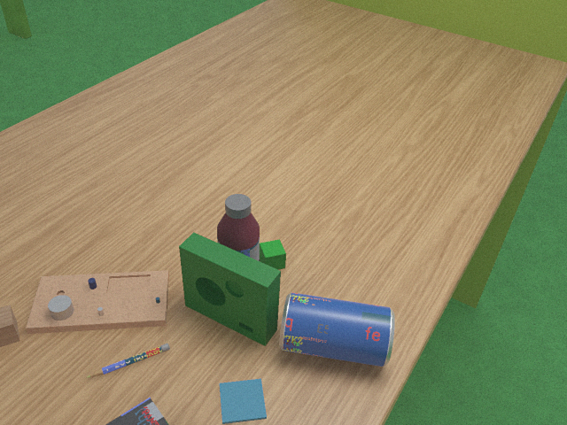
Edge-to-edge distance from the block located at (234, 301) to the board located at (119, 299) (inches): 0.9
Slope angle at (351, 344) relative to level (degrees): 65
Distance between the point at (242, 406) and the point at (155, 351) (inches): 4.7
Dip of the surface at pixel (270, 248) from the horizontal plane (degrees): 0
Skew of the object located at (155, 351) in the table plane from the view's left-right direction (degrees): 28
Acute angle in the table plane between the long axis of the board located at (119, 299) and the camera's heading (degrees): 81
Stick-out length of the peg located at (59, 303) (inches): 0.6
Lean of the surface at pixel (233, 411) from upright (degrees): 90
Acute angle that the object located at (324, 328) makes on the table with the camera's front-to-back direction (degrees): 83
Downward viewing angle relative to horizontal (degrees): 40
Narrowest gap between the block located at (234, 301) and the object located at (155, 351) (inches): 2.3
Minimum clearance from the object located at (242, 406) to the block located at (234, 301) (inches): 1.8
